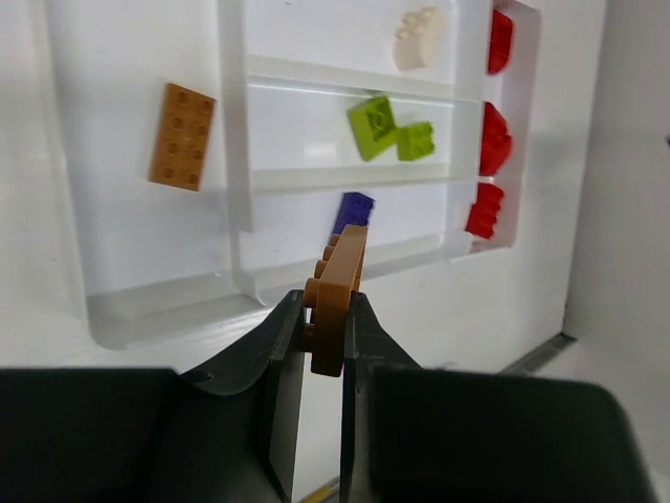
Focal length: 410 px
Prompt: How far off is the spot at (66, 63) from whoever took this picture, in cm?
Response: Roughly 22.7 centimeters

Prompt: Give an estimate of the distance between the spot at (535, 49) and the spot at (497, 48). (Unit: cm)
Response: Roughly 5.9 centimeters

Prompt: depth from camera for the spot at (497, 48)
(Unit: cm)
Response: Roughly 43.5 centimeters

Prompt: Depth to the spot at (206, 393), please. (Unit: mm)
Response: Roughly 43 millimeters

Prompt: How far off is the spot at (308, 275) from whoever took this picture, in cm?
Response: Roughly 36.2 centimeters

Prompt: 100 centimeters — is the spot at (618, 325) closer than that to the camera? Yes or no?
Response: Yes

